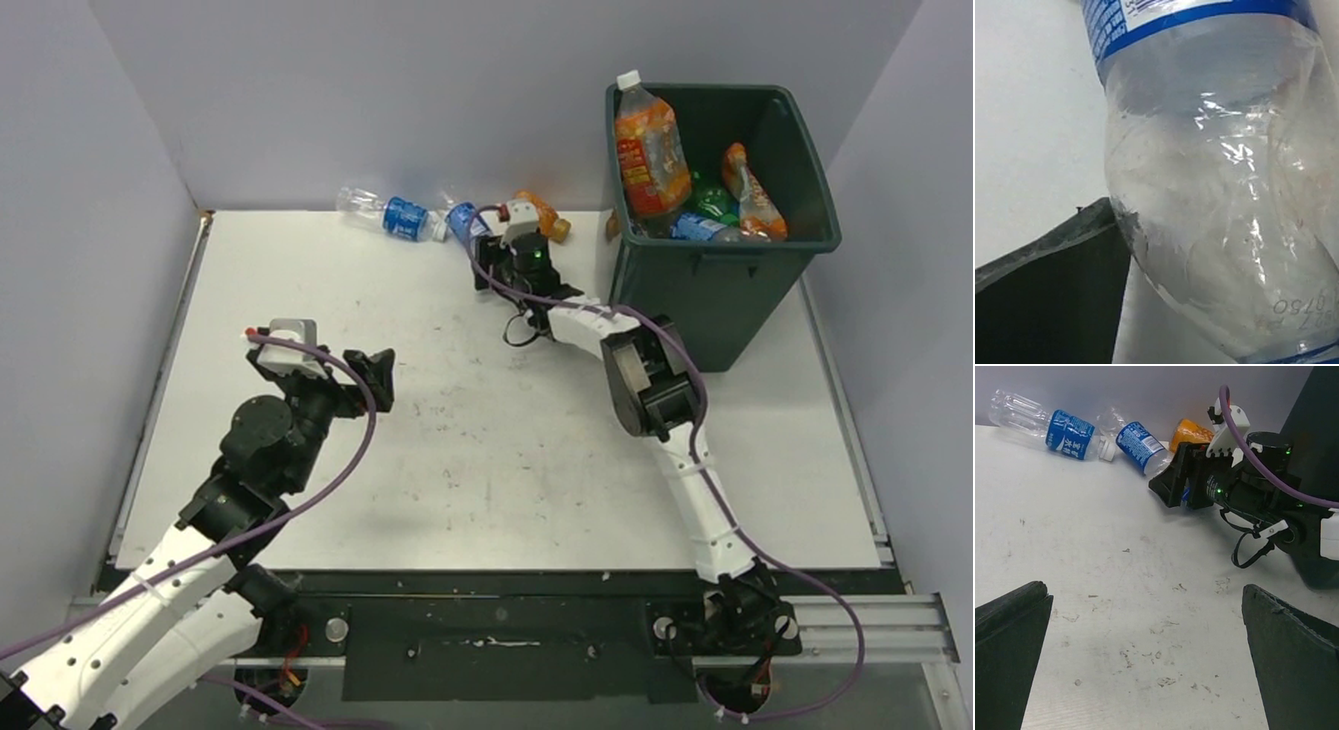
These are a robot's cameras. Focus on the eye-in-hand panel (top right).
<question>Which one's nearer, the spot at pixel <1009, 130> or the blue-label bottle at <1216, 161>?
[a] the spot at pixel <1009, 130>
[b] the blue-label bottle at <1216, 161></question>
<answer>[b] the blue-label bottle at <1216, 161></answer>
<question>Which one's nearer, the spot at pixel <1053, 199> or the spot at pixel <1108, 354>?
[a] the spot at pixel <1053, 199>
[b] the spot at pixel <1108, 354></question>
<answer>[b] the spot at pixel <1108, 354></answer>
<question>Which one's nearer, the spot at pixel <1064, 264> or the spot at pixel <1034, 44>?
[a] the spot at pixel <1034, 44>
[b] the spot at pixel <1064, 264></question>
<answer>[b] the spot at pixel <1064, 264></answer>
